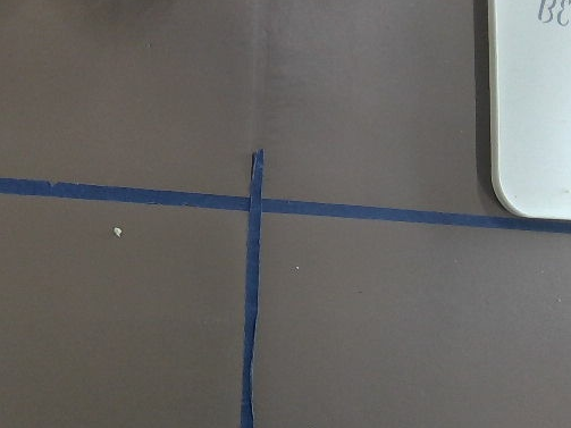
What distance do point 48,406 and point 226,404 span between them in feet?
0.365

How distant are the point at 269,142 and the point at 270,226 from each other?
6.1 centimetres

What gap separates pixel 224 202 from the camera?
0.365 m

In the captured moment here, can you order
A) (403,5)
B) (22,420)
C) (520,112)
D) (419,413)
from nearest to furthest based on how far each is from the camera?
(22,420)
(419,413)
(403,5)
(520,112)

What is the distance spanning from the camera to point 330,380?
381 mm

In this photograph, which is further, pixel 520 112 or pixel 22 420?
pixel 520 112

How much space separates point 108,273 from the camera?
0.335 meters

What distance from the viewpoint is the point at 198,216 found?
35.8 cm

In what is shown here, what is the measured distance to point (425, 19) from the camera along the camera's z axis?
17.15 inches

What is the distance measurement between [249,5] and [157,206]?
0.162 m

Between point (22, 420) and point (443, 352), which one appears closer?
point (22, 420)

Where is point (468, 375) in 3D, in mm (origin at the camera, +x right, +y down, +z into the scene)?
(145, 128, 422)

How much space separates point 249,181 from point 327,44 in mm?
124

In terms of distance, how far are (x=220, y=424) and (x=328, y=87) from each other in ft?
0.827

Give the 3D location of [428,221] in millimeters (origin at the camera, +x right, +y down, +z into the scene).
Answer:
(113, 6, 421)

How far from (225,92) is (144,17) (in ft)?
0.239

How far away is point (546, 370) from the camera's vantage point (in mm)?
449

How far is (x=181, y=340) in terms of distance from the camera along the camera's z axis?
0.347m

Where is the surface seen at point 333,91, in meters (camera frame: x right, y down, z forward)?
(0.036, -0.093, 0.401)

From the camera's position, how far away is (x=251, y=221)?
1.216 feet

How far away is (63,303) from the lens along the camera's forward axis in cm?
32.4

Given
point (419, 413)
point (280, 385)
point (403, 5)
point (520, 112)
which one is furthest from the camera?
point (520, 112)

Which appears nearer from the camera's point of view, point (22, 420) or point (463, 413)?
point (22, 420)
